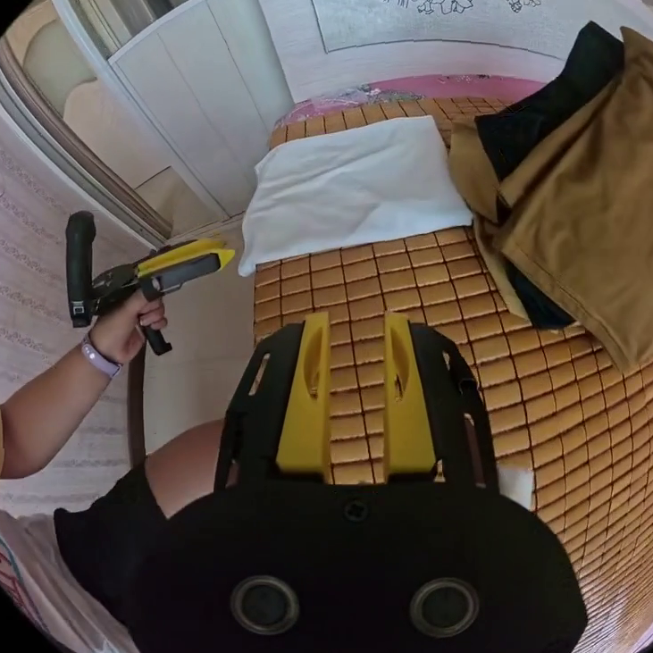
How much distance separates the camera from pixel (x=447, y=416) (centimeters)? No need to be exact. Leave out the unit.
7
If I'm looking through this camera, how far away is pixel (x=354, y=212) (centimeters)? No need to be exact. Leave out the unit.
30
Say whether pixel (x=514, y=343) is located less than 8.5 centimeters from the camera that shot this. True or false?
false
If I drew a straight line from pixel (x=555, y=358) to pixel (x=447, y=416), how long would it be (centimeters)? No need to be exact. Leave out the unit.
23
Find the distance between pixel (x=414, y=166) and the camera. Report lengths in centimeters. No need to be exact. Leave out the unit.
29
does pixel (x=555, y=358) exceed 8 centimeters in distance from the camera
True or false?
true
